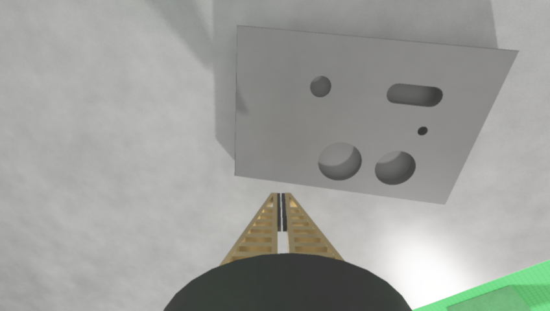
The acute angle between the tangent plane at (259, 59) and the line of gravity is 90°.
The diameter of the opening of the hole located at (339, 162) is 3 centimeters.
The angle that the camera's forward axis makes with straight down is 25°.
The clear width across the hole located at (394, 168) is 3 centimeters.
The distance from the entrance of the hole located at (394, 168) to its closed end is 1 centimeter.
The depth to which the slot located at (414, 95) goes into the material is 1 centimeter.
